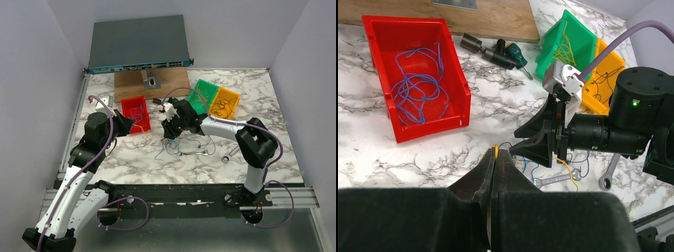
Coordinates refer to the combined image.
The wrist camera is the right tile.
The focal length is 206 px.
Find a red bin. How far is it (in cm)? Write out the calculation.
Pixel: (456, 68)
Edges: (404, 17), (437, 132)
Size in the image = sqrt((437 - 404)**2 + (132 - 17)**2) = 120 px
Real size ~ 18.0 cm
Distance from the camera = focal length * real size / size in the image = 206 * 18.0 / 120 = 30.9 cm
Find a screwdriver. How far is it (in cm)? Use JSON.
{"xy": [514, 52], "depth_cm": 46.4}
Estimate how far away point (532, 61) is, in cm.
52.3
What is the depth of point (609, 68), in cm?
60.2
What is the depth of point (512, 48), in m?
0.462
